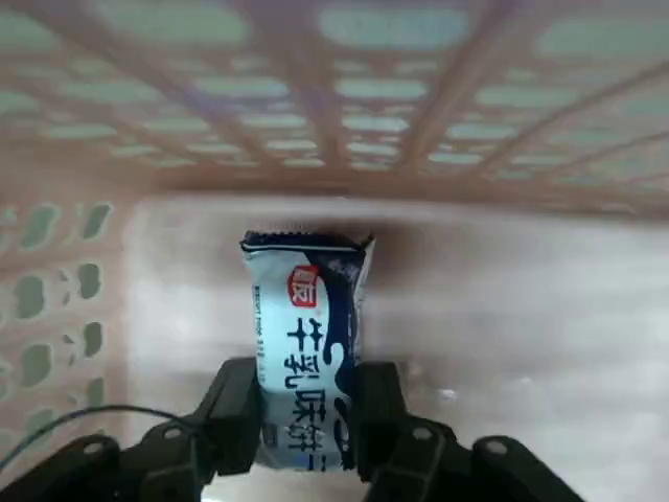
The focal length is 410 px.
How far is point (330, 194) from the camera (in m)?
0.15
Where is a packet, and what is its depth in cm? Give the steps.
Pixel: (309, 276)
Opposite edges: (295, 469), (307, 235)
Apparent size = sqrt((307 - 295)^2 + (469 - 235)^2) = 234 px
Physical size ≈ 7.4 cm
Distance = focal length * physical size / apparent size = 410 * 7.4 / 234 = 13.0 cm
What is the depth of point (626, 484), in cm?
16.7
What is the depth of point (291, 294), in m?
0.12
